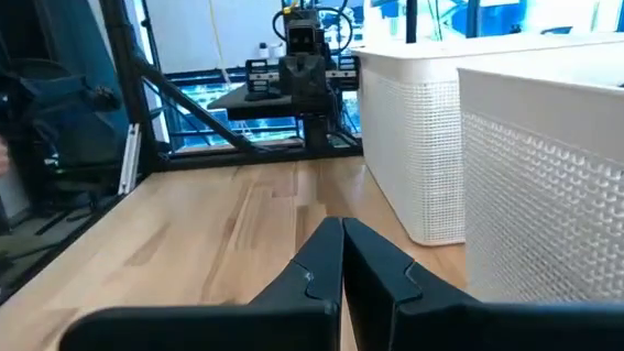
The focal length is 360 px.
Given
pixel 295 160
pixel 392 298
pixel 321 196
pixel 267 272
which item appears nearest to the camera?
pixel 392 298

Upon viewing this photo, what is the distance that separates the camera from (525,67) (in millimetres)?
324

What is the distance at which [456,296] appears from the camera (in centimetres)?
6.1

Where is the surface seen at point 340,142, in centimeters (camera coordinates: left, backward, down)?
(-6.3, -79.1, -7.3)

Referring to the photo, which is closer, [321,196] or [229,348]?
[229,348]

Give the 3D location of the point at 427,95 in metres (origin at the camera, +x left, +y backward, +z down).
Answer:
(-0.118, -0.361, -0.082)

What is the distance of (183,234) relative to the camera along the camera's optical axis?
508 millimetres

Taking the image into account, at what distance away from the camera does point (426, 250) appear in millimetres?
404

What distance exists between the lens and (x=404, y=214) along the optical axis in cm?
44.4

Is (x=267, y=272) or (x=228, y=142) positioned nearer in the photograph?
(x=267, y=272)

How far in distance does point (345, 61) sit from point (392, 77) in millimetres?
204

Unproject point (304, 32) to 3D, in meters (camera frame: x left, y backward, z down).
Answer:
(0.012, -0.570, -0.230)

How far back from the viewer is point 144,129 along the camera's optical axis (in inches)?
30.31

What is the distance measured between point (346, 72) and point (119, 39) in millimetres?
466

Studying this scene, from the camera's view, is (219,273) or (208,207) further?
(208,207)

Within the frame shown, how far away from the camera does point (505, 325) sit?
0.036 m

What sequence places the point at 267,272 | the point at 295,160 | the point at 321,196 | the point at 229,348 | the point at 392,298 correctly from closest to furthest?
the point at 229,348, the point at 392,298, the point at 267,272, the point at 321,196, the point at 295,160

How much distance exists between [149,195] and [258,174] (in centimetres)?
20.9

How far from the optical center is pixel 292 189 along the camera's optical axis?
0.627m

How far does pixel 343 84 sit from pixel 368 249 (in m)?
0.550

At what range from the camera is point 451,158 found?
38.6cm

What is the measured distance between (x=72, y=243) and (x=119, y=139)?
0.319 metres

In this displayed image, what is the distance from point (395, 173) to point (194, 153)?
1.766ft
